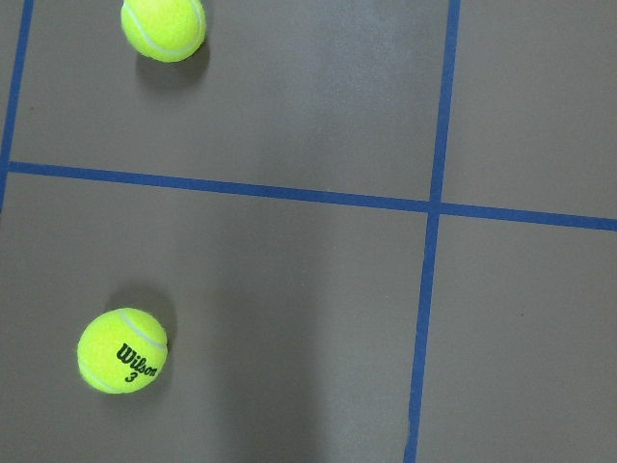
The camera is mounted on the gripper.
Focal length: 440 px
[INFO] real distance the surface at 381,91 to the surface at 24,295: 37.9 cm
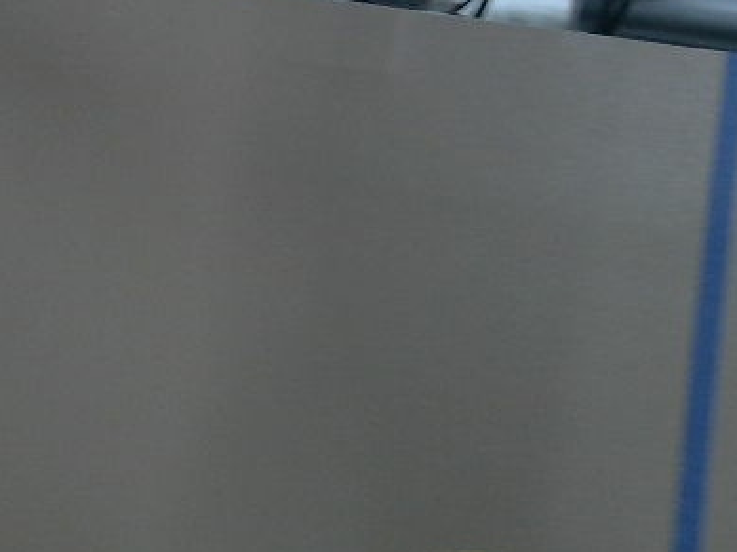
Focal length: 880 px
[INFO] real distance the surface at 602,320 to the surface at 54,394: 21.7 cm
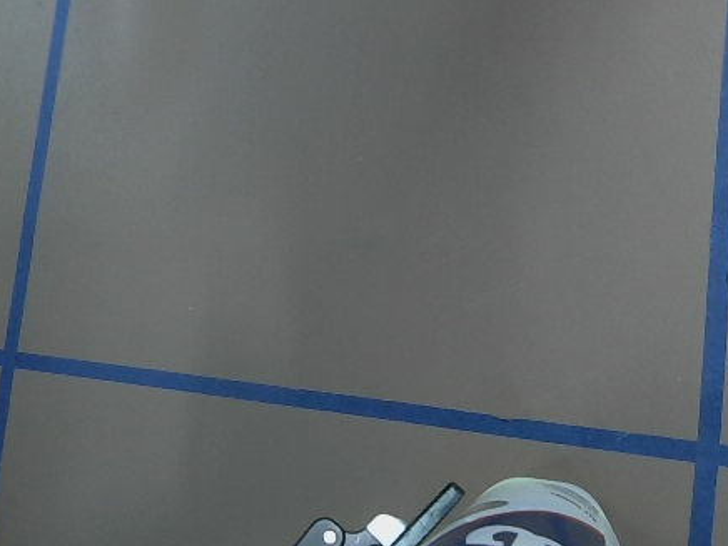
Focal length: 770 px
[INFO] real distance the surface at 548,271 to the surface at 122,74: 28.6 cm
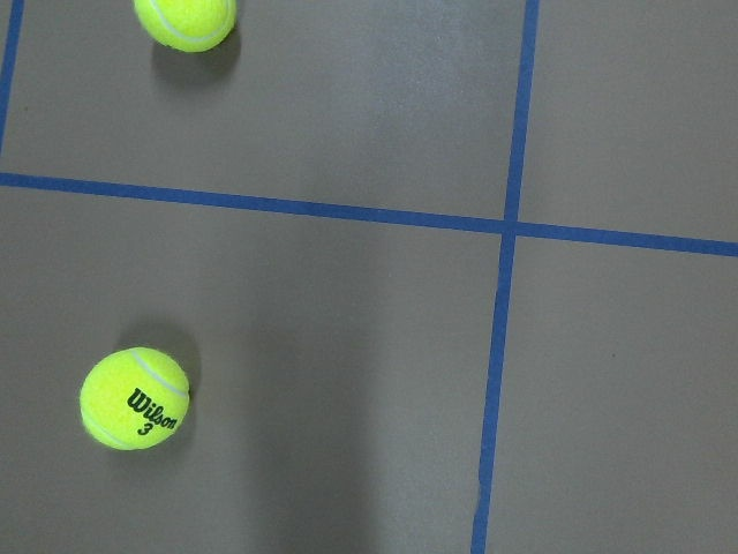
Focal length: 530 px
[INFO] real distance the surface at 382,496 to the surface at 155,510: 17.0 cm
